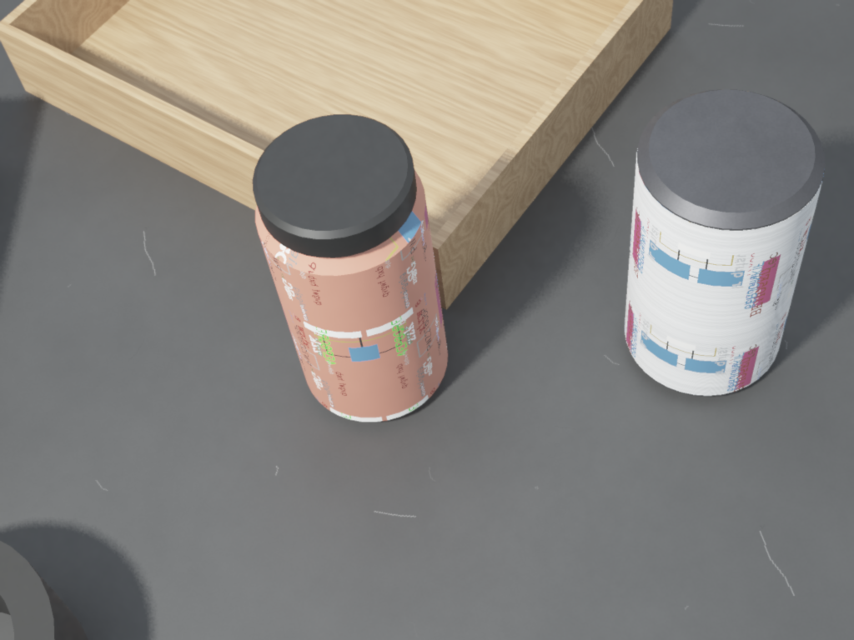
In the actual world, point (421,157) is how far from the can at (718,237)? 21.2 cm
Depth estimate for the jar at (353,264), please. 44.9 cm
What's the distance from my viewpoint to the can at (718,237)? 44.3 cm
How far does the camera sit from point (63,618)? 47.1 cm
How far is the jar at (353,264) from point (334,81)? 23.2 cm
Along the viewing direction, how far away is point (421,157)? 62.0 cm
